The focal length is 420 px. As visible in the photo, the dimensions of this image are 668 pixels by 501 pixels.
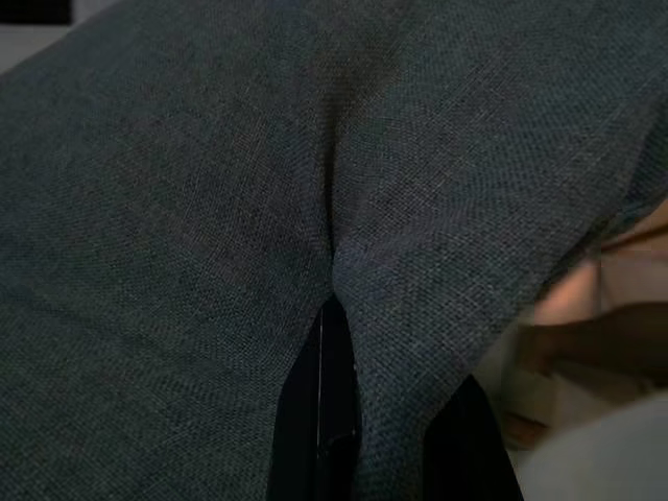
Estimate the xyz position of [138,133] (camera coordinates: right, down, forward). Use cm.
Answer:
(-4.8, -2.8, 10.4)

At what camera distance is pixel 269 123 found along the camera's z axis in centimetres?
10.7

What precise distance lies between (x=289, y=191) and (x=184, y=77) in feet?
0.131

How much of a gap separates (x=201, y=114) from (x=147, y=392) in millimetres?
66

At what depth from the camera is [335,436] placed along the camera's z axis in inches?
2.44

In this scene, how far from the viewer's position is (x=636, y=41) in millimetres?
88

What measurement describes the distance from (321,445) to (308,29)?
99 mm

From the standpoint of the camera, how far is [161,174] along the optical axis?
4.00 inches

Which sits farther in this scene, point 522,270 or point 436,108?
point 436,108

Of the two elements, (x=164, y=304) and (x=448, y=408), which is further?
(x=164, y=304)

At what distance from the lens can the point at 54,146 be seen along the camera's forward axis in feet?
0.342

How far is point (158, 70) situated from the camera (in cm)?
10.9

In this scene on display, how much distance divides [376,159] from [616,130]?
4.8cm

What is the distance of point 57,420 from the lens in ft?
0.281

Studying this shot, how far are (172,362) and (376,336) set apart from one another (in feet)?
0.167

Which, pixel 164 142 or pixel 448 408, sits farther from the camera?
pixel 164 142

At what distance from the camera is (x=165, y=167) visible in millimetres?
102

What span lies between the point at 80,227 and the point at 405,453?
88 mm

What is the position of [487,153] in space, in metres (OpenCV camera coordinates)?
(0.031, -0.018, 0.085)

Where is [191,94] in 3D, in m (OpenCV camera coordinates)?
(-0.036, -0.038, 0.106)

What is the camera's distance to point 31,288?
100 millimetres
